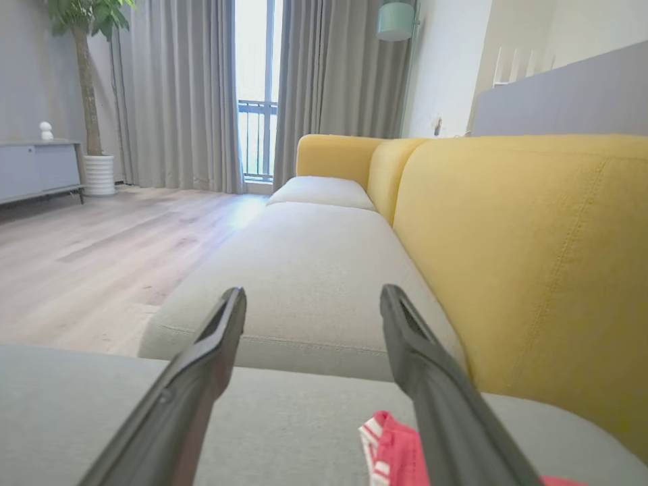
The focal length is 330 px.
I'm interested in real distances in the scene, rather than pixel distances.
Measure the straight-line distance from the spot at pixel column 592, row 89 to the spot at pixel column 281, row 100. No need to be exact.
about 2.95 m
Is the spot at pixel column 281, row 100 set back farther from the camera than the spot at pixel column 312, row 172? Return a boolean.
true
I need to know: is the spot at pixel column 454, row 155 nearer the camera than the spot at pixel column 599, row 433 is? Return a boolean.
false
